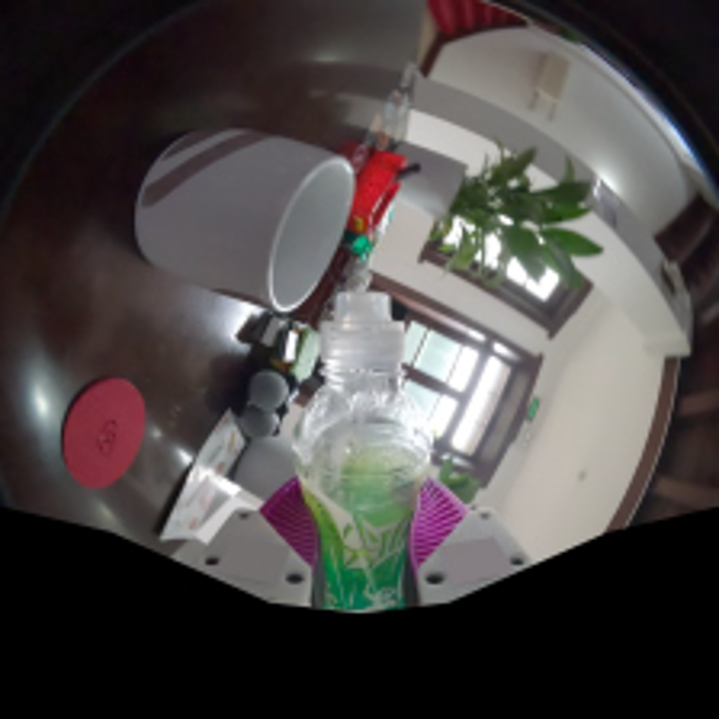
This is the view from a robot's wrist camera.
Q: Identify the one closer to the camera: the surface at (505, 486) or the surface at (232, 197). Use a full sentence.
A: Of the surface at (505, 486) and the surface at (232, 197), nearest the camera position is the surface at (232, 197).
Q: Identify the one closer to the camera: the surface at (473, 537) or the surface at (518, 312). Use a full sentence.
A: Of the surface at (473, 537) and the surface at (518, 312), nearest the camera position is the surface at (473, 537).
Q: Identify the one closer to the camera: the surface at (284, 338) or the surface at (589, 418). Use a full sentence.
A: Of the surface at (284, 338) and the surface at (589, 418), nearest the camera position is the surface at (284, 338).
